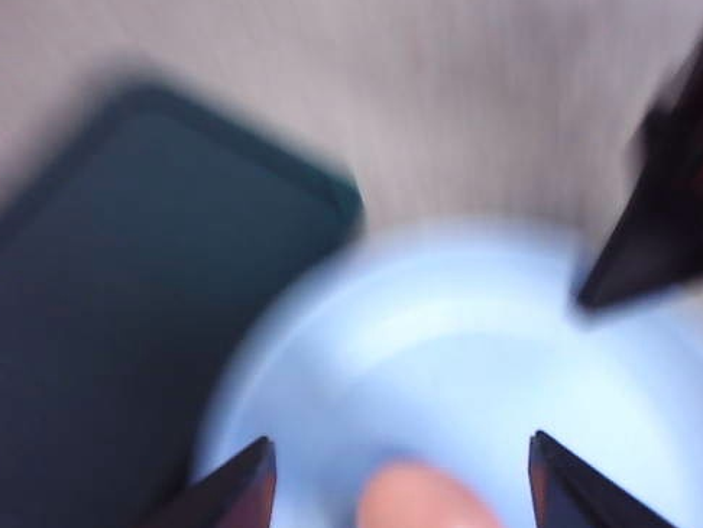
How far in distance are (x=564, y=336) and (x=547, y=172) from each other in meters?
0.09

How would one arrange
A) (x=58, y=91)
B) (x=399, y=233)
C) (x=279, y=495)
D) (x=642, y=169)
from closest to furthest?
(x=642, y=169) → (x=279, y=495) → (x=399, y=233) → (x=58, y=91)

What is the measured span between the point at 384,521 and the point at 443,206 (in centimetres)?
15.7

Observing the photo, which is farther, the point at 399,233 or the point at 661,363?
the point at 399,233

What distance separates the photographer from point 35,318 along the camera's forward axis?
30.4 centimetres

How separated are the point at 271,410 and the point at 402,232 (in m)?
0.10

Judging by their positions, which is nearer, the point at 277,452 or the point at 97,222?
the point at 277,452

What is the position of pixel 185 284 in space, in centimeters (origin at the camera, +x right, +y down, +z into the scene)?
(-7.5, 0.9, 30.7)

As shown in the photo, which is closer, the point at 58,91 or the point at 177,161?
the point at 177,161

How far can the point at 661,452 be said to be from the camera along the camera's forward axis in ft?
0.81

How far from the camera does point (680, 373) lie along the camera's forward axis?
0.26 meters

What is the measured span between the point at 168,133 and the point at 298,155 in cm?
6.7

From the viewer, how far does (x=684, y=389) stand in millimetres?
253

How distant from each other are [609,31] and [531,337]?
19.4cm

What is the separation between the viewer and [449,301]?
0.28m

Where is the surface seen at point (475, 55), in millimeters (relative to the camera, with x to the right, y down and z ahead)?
(67, -113, 358)

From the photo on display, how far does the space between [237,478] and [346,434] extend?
0.536 ft

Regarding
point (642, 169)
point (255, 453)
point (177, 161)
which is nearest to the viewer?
point (255, 453)

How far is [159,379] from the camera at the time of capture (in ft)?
0.94

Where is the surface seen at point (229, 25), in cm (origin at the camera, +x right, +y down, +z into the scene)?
(-6.6, -13.1, 37.7)

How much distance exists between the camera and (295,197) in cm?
32.4

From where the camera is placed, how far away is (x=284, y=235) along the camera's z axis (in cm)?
31.5

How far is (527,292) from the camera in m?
0.28
